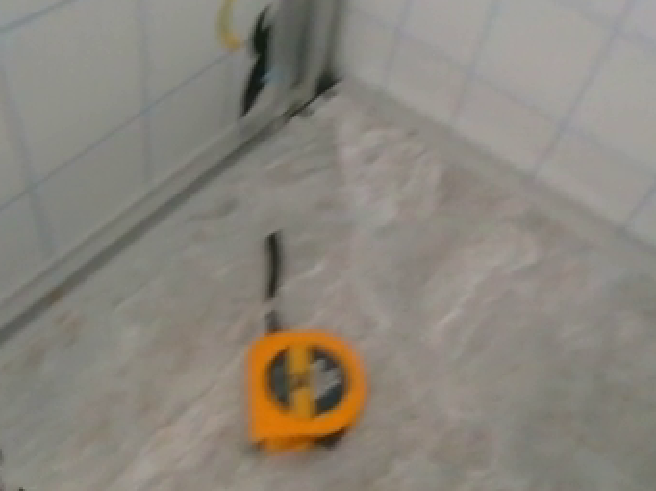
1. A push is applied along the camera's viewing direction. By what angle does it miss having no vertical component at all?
50°.
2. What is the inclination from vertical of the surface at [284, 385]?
89°.
